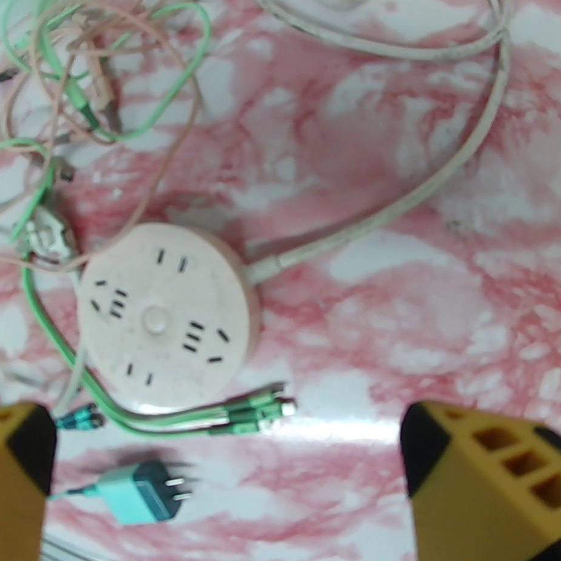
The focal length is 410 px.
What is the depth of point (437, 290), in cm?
19.2
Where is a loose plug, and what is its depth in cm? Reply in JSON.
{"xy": [141, 493], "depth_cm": 21.1}
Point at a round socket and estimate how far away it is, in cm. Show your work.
Location: (165, 317)
Edges: (131, 230), (205, 404)
Size in pixels = sqrt((205 - 131)^2 + (404 - 230)^2) = 189 px
Real size: about 9.9 cm
Depth = focal length * real size / size in pixels = 410 * 9.9 / 189 = 21.5 cm
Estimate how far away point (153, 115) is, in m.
0.237
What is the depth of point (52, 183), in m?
0.258
